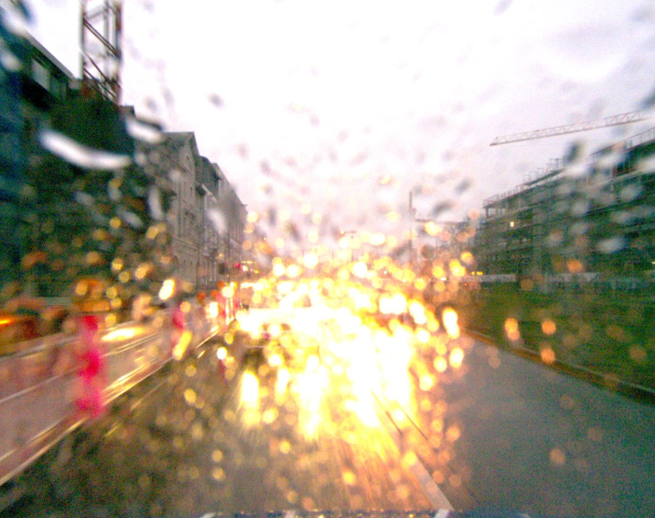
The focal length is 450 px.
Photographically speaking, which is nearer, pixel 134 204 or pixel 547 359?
pixel 547 359

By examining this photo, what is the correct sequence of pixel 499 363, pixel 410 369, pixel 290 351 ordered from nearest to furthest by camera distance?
pixel 410 369
pixel 499 363
pixel 290 351

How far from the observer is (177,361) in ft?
26.4

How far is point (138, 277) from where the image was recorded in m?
9.90

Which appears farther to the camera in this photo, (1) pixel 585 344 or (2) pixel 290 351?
(1) pixel 585 344

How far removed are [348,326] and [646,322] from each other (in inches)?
459

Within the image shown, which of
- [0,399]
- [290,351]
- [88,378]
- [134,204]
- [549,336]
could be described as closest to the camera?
[0,399]

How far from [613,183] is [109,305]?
254 ft

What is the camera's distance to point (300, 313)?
10597 mm

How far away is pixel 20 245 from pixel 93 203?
26.6ft

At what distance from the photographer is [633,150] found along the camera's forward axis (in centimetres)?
6695

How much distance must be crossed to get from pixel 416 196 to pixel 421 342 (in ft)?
107

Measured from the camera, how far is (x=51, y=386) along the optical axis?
154 inches

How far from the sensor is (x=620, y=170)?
68.8m

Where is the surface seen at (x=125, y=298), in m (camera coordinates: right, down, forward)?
(-4.54, 0.89, 9.68)

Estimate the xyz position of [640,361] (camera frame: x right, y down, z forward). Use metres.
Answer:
(5.53, 1.86, 8.49)

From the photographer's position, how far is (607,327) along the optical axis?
14.8 meters

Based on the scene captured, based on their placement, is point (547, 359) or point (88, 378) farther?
point (547, 359)

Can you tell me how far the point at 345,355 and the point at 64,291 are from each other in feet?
20.4

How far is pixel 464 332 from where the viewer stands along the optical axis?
12.6 m

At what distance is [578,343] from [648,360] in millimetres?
2089

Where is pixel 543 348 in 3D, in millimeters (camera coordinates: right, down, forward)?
(4419, 1883, 9739)

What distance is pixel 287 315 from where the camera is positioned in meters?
9.96
